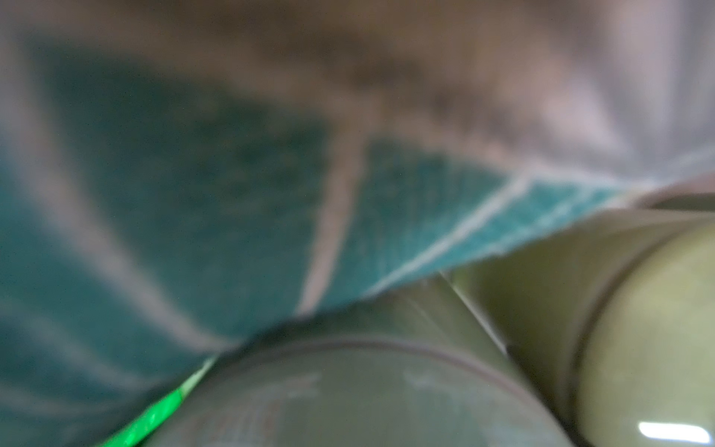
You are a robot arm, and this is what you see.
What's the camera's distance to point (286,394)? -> 4.2 cm
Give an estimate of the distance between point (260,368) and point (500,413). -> 4.4 cm
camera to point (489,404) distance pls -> 4.5 cm
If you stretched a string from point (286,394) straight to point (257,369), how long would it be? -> 0.8 cm
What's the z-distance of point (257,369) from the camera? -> 4.6 cm
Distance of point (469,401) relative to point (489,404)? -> 0.4 cm
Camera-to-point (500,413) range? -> 4.5 cm
